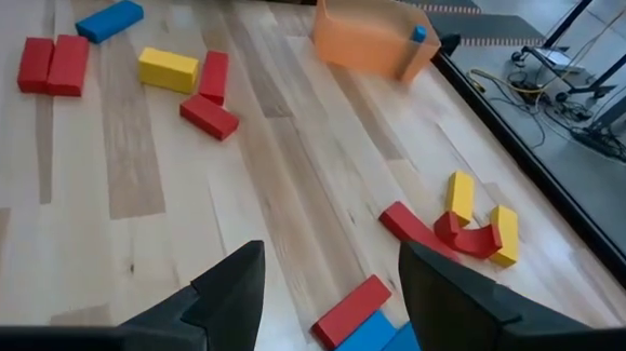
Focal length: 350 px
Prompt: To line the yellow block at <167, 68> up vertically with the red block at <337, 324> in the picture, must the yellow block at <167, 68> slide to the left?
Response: No

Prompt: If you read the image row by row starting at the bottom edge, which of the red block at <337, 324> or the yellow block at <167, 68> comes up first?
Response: The red block

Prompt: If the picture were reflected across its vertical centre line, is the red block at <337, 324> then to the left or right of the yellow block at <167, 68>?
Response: Left

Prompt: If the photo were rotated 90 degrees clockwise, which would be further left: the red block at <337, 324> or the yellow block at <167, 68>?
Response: The red block

